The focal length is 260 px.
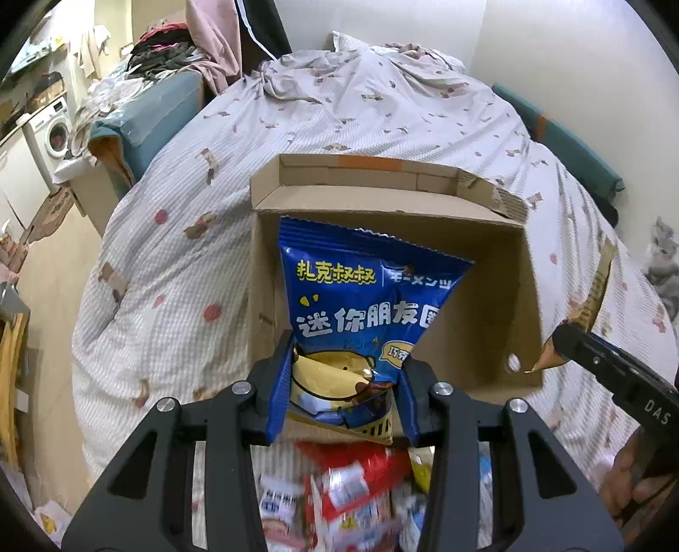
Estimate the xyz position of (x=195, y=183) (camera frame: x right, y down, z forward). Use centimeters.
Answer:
(-24.4, -15.0, 37.3)

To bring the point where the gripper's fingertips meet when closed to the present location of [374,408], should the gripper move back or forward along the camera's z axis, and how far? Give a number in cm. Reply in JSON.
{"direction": "back", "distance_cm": 3.6}

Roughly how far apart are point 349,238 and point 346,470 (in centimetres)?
18.8

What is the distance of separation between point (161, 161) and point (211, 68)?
0.483 metres

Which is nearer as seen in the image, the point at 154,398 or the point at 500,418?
the point at 500,418

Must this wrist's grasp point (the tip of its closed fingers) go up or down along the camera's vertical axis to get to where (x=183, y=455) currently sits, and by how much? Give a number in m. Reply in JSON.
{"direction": "down", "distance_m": 0.019}

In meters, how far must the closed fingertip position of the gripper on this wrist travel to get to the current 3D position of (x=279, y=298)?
0.173

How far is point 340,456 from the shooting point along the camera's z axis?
18.1cm

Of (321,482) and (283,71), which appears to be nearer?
(321,482)

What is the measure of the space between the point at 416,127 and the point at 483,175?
0.255 meters

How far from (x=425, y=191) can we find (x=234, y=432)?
15.82 inches

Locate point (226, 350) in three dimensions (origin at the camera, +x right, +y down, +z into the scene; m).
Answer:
(-0.130, 0.089, 0.269)

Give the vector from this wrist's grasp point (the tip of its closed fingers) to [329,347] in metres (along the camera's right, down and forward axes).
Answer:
(-0.004, -0.007, -0.035)

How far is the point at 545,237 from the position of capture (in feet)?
1.373

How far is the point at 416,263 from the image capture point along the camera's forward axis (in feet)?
0.301

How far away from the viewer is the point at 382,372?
9.2 cm

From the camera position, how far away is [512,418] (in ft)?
0.183

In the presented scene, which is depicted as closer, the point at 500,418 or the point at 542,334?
the point at 500,418

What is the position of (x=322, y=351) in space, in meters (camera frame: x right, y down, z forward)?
(-0.007, 0.030, 0.096)

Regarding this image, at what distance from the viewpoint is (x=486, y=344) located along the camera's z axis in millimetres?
289

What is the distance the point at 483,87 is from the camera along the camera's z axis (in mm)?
849

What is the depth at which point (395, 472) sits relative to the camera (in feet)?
0.546

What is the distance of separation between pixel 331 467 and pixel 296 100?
87.2 centimetres

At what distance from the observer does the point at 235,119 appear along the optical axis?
0.498 m

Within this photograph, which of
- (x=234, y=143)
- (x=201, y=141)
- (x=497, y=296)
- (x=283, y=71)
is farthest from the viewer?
(x=283, y=71)

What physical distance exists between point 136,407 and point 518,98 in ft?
5.647

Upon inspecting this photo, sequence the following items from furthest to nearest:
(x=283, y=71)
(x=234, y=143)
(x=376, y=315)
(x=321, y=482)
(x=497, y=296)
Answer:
(x=283, y=71) → (x=234, y=143) → (x=497, y=296) → (x=321, y=482) → (x=376, y=315)
